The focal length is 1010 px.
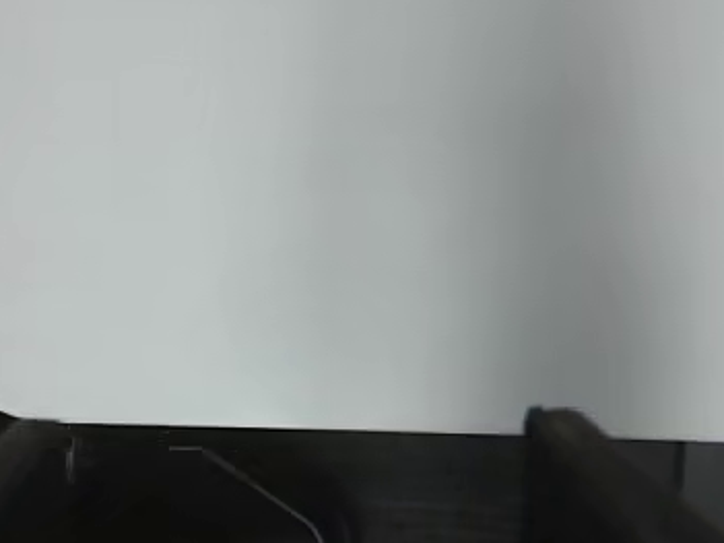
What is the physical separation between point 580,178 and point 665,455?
93 millimetres

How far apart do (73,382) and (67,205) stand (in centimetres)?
5.9

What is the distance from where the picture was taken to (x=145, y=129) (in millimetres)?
332

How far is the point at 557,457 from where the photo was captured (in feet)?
0.346

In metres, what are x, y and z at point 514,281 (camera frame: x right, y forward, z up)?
(0.049, 0.329, -0.003)

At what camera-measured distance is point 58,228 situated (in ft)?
1.092

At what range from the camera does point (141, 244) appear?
0.332m

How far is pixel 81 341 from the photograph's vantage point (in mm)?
332

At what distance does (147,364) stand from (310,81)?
0.353 feet

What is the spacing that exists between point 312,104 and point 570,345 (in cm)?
11.4

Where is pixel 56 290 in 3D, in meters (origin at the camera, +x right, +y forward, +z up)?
(-0.102, 0.333, -0.006)

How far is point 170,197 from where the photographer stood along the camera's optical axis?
332 mm

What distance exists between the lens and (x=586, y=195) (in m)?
0.328

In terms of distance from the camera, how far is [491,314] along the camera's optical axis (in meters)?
0.329

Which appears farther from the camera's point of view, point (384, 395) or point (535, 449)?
point (384, 395)

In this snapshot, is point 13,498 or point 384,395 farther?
point 384,395

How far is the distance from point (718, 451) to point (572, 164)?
10.2 cm

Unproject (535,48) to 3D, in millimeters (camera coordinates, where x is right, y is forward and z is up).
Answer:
(55, 328, 71)

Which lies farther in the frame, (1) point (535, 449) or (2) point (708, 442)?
(2) point (708, 442)

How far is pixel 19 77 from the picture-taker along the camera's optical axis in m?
0.333

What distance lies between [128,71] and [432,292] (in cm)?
12.4
